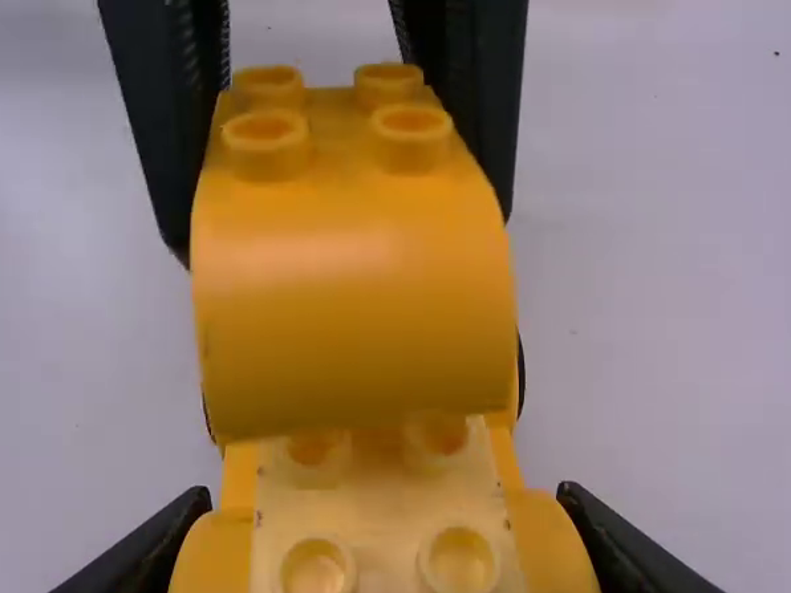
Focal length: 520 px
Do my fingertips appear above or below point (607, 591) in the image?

above

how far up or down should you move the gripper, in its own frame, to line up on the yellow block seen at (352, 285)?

up: 5.4 cm

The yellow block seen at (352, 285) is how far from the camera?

about 5.2 cm

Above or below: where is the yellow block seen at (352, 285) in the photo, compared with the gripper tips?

above

